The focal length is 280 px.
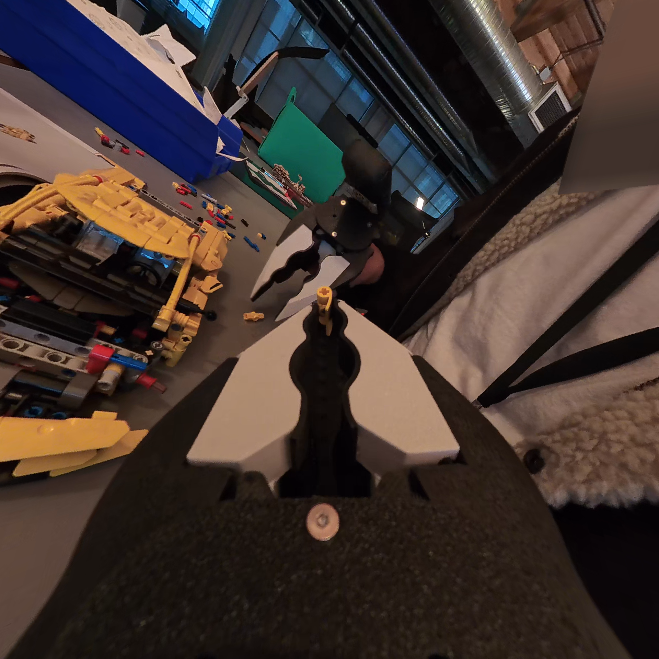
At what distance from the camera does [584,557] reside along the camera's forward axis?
0.487ft

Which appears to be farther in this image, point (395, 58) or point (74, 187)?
point (395, 58)

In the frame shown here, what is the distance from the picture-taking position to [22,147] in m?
0.255

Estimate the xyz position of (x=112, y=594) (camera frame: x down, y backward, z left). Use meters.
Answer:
(0.040, -0.041, 0.033)

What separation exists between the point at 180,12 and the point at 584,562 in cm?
745.4

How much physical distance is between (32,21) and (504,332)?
66.5 centimetres

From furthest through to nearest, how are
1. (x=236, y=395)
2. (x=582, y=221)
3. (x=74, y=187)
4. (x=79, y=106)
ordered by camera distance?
(x=79, y=106) > (x=582, y=221) > (x=74, y=187) > (x=236, y=395)

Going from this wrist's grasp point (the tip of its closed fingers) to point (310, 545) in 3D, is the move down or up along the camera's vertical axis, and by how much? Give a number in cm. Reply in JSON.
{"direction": "down", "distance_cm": 5.1}

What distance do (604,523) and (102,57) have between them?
0.688 meters

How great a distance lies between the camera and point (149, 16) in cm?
418.1

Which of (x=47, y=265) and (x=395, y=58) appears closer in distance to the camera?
(x=47, y=265)

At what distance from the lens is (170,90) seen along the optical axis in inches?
15.37

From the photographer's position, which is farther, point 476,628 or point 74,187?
point 74,187

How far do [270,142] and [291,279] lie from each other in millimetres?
1138

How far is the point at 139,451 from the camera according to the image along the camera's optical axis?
65 mm

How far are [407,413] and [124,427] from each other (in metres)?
0.122

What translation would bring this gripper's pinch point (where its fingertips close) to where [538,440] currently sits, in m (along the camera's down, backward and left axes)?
(0.087, -0.028, -0.137)

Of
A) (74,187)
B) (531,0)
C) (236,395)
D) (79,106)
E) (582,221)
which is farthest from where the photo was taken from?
(531,0)

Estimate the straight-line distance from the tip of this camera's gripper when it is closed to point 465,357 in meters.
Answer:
0.173

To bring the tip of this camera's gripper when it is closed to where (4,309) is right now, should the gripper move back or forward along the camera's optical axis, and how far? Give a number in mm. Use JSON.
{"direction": "back", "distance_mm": 25}

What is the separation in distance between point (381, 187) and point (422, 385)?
221 millimetres

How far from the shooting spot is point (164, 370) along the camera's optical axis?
18.9 centimetres

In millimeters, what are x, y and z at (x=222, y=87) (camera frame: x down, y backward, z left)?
(-2323, -2656, 1027)

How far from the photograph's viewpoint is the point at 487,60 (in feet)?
9.192

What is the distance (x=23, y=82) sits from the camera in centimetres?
34.3

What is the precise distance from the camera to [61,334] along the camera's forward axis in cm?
13.4

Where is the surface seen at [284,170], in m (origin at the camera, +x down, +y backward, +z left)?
(-0.704, -1.223, 0.201)
